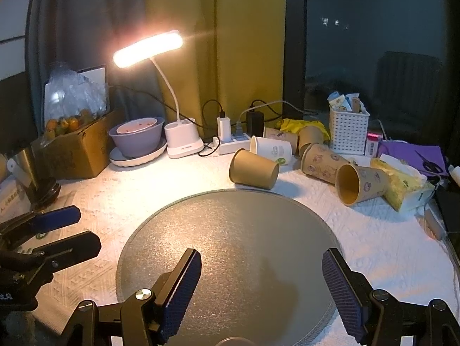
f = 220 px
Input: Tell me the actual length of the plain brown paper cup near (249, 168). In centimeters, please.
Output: 9.1 centimeters
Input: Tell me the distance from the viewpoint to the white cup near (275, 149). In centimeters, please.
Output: 46.1 centimeters
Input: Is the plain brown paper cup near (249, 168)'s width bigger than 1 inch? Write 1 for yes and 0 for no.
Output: 1
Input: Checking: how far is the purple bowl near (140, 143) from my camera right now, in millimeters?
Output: 492 millimeters
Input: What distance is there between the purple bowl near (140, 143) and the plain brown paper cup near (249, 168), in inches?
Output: 12.6 inches
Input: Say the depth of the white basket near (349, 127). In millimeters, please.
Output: 515 millimeters
